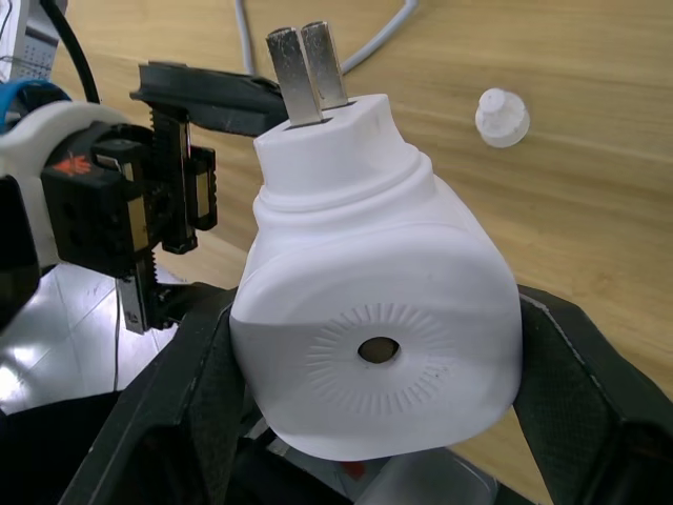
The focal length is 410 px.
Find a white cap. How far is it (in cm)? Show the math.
Location: (502, 117)
Opposite edges: (495, 146), (510, 91)
Size in the image = √((510 - 495)² + (146 - 91)²) = 57 px
Real size ≈ 3.2 cm
Distance = focal length · real size / size in the image = 410 · 3.2 / 57 = 23.0 cm
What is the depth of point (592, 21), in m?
0.212
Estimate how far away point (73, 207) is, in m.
0.136
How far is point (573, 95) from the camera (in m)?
0.216
